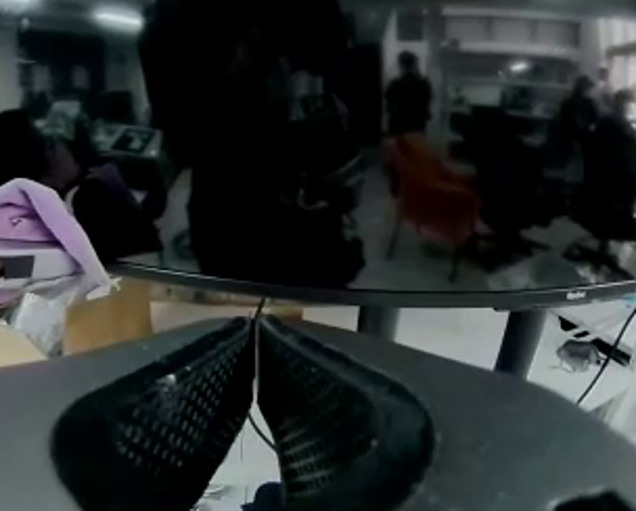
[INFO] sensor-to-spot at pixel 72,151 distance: 232mm
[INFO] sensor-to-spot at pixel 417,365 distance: 84mm
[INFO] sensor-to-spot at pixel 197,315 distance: 1027mm
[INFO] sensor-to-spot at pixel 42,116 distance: 219mm
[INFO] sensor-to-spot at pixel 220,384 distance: 98mm
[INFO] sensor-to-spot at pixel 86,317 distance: 479mm
